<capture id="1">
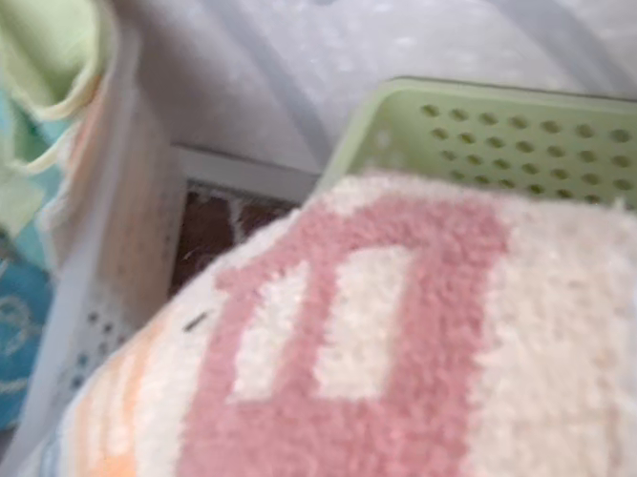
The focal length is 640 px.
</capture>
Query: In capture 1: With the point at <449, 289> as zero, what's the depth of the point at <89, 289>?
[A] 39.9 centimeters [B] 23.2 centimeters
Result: B
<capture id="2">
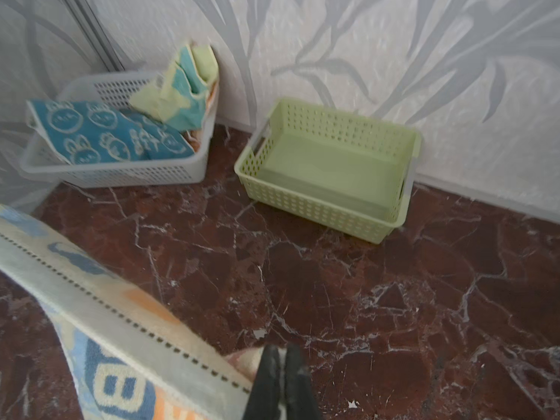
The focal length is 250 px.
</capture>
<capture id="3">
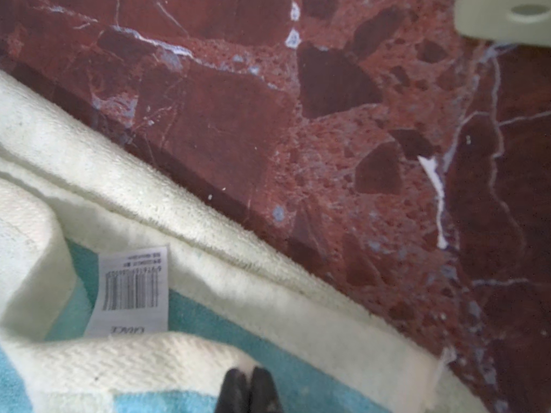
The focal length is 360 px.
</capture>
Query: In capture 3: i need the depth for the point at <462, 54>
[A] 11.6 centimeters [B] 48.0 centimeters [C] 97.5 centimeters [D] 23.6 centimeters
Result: A
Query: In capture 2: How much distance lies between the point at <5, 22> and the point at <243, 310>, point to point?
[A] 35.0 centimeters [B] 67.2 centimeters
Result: B
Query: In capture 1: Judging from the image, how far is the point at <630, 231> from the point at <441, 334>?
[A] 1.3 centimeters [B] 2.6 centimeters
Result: B
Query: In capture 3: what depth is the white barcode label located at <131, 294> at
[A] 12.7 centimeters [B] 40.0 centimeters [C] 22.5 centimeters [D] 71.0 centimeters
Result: A
